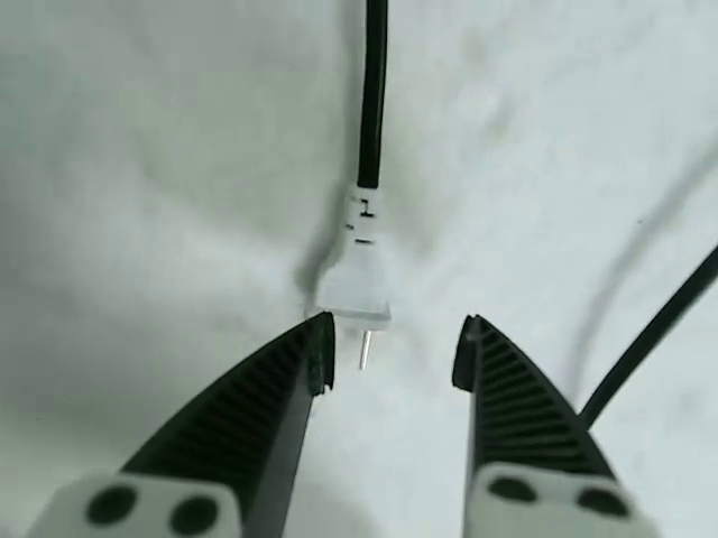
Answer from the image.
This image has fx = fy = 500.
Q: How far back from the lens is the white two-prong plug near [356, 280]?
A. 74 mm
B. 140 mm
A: B. 140 mm
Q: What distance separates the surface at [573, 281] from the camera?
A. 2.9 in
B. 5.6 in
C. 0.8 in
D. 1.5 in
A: B. 5.6 in
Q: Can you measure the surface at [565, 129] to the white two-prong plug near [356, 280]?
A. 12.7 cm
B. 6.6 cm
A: B. 6.6 cm
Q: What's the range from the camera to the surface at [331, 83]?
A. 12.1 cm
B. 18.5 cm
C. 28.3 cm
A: A. 12.1 cm
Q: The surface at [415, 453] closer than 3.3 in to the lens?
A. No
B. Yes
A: A. No
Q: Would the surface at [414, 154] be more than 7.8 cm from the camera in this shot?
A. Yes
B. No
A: A. Yes
